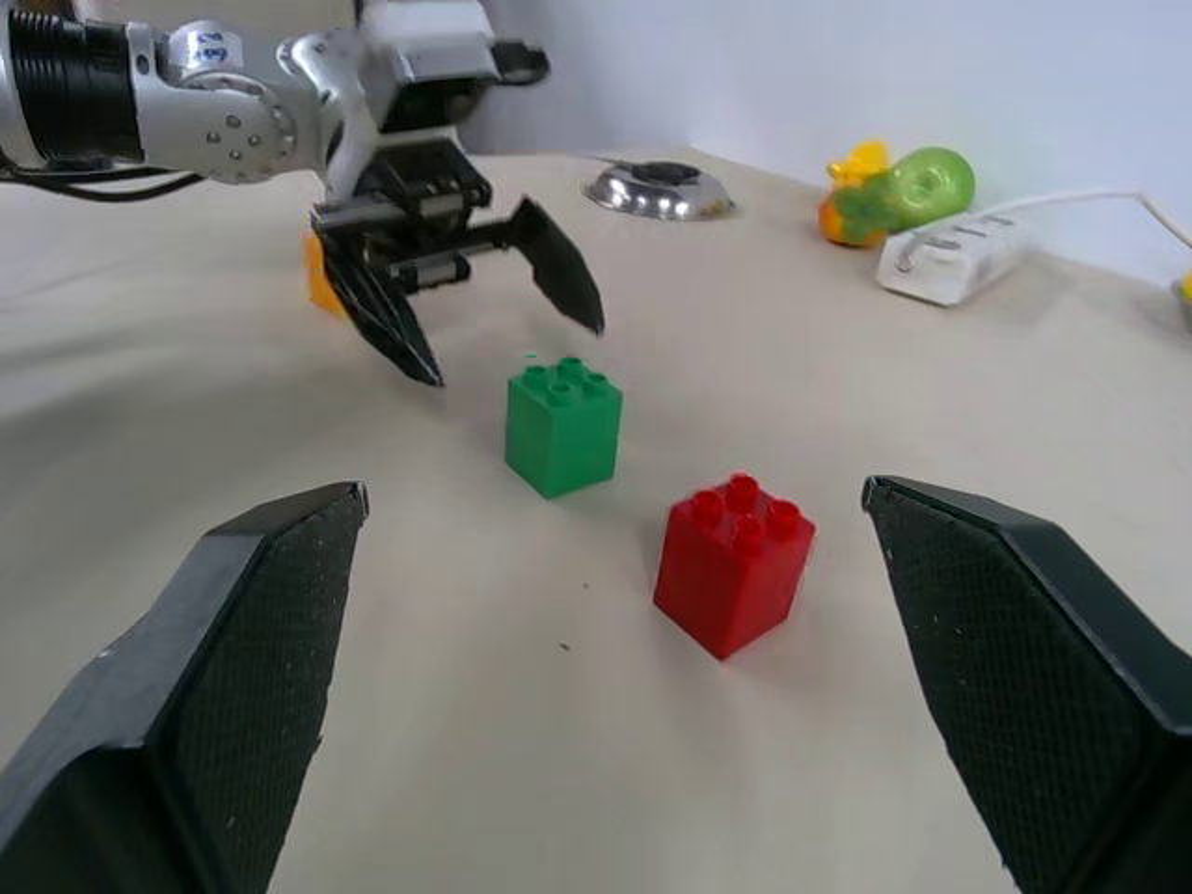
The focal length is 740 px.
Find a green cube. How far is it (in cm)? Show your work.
Position in the image: (565, 408)
Endpoints: (560, 495), (566, 359)
Apparent size = sqrt((566 - 560)^2 + (495 - 359)^2) = 136 px
Real size: about 5.1 cm
Distance from the camera = focal length * real size / apparent size = 740 * 5.1 / 136 = 27.7 cm
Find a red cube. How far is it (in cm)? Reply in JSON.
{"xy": [738, 544], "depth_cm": 20.1}
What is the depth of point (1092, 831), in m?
0.061
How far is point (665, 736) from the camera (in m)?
0.191
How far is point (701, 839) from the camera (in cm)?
16.6
